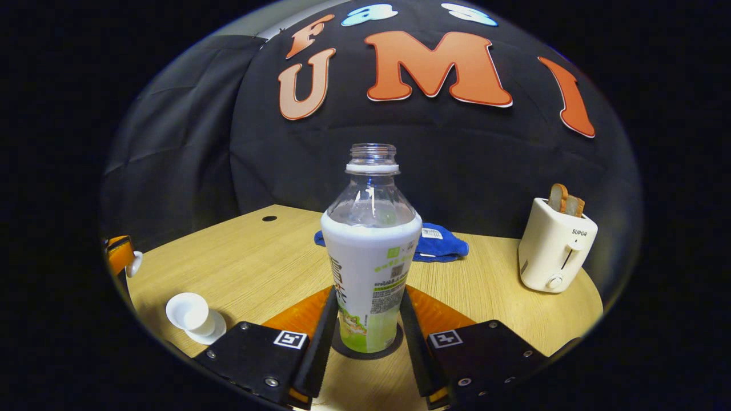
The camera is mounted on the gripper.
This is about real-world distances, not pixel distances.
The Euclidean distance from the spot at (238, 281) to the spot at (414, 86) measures 0.674 metres.
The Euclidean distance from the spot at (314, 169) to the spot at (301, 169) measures 0.065 metres.
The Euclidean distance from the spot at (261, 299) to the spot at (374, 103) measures 0.598 metres.
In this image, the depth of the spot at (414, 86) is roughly 0.387 metres.
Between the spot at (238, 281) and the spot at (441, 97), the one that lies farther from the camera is the spot at (441, 97).
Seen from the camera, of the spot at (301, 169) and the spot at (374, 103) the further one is the spot at (301, 169).
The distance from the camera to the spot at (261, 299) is 0.231 metres.
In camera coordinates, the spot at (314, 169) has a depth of 0.626 metres.
